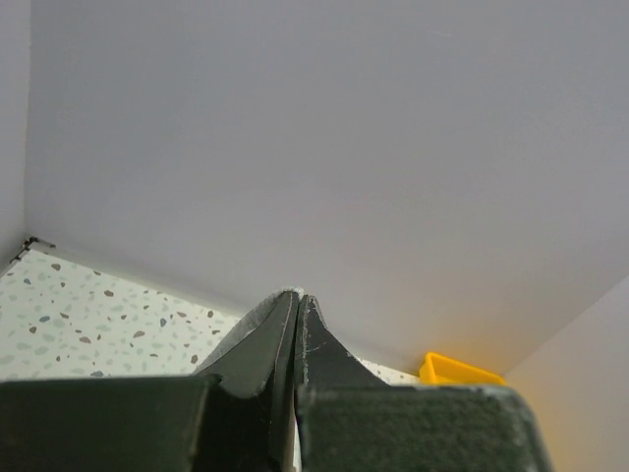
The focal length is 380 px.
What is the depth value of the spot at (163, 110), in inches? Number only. 25.0
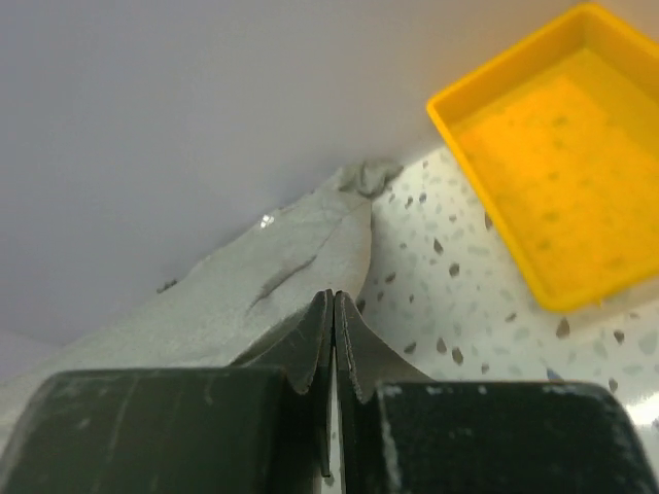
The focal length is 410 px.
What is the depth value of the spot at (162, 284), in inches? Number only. 32.4
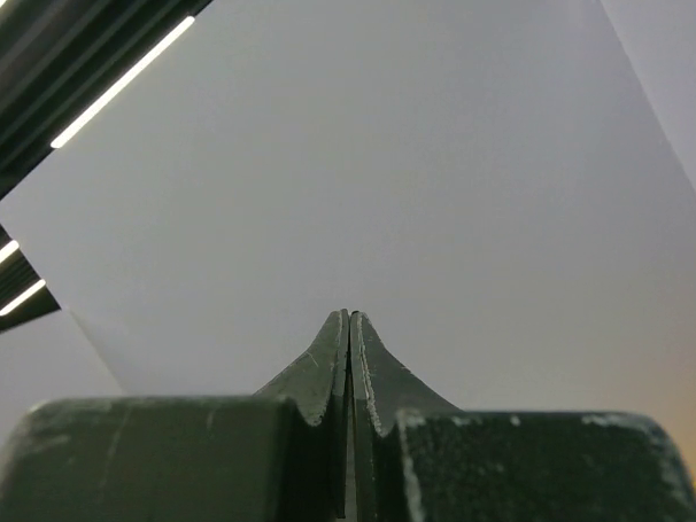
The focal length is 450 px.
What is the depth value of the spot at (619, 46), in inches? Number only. 25.3
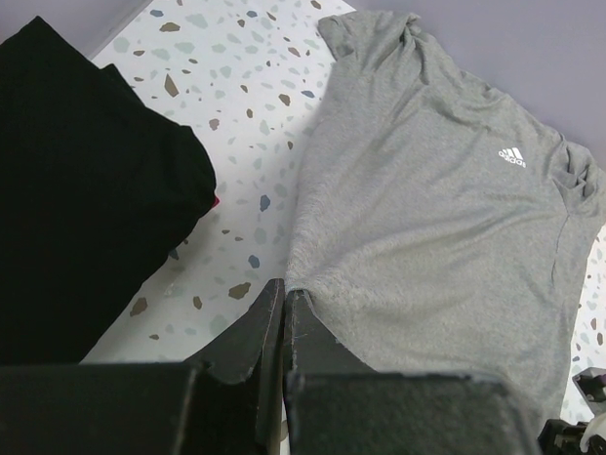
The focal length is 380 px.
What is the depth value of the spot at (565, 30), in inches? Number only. 22.3
